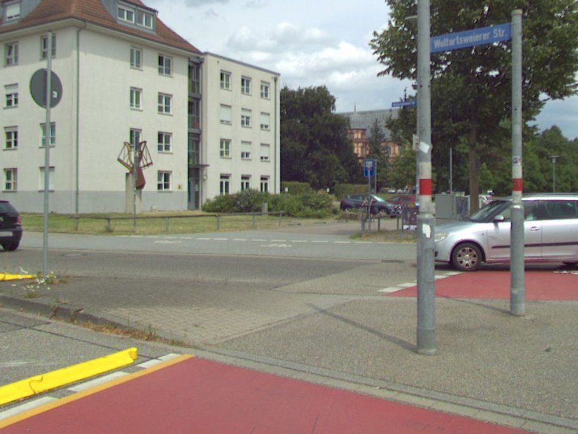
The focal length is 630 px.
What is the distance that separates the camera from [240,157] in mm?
52497

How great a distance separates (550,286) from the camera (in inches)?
406

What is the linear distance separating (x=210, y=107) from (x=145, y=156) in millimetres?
8099

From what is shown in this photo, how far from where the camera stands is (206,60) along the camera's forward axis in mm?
48539

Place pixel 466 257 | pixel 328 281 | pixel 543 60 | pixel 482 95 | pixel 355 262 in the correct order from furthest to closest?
pixel 482 95, pixel 543 60, pixel 355 262, pixel 466 257, pixel 328 281

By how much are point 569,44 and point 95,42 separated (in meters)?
29.2

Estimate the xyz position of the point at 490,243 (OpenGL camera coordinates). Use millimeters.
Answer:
(3884, -495, -12283)

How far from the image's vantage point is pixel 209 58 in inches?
1918

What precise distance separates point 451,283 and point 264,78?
152ft

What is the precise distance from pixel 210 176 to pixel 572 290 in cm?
4080

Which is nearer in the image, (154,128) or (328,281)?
(328,281)

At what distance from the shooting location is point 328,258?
15717mm

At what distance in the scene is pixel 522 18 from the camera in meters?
7.56

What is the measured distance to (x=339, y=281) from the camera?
10822 mm

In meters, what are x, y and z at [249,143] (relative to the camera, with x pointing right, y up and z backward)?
(-3.43, 6.10, -53.47)

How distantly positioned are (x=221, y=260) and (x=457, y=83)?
1156 cm

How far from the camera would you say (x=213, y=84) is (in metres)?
49.2

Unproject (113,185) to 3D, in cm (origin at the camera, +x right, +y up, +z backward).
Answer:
(-1141, 204, -4064)

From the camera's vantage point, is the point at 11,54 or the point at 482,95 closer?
the point at 482,95

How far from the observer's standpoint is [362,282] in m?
10.8

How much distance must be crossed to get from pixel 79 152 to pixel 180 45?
12135 millimetres

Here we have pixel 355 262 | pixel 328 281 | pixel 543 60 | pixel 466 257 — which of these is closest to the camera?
pixel 328 281

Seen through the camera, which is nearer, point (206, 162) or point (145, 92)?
point (145, 92)
